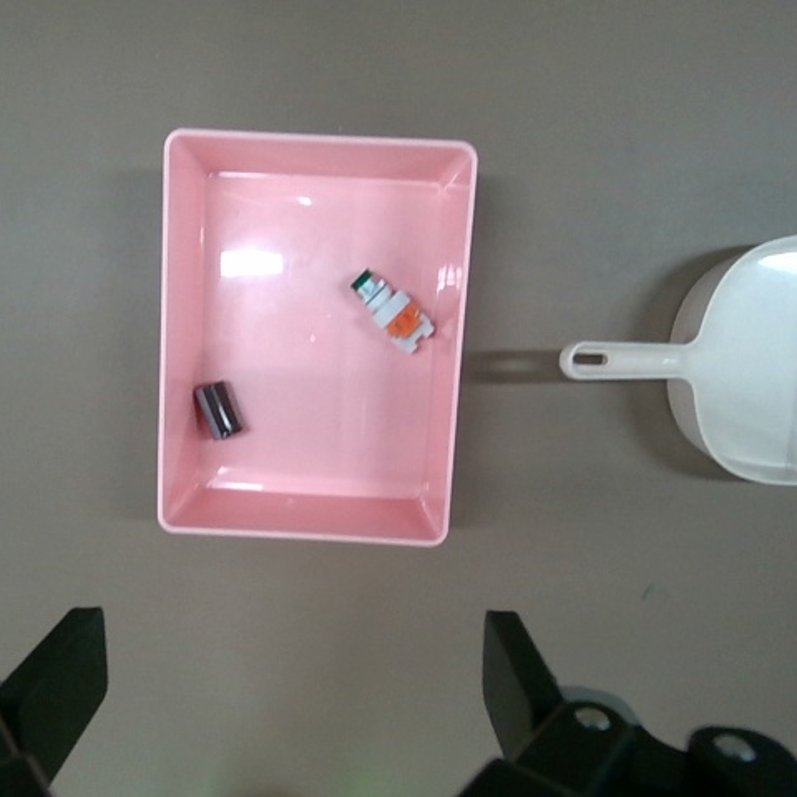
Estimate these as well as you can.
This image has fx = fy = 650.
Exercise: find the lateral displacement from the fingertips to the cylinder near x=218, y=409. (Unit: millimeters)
98 millimeters to the left
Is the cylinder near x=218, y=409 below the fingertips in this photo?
no
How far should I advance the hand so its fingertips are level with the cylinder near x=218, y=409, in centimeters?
43.0 centimeters
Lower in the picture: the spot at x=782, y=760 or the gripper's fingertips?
the spot at x=782, y=760
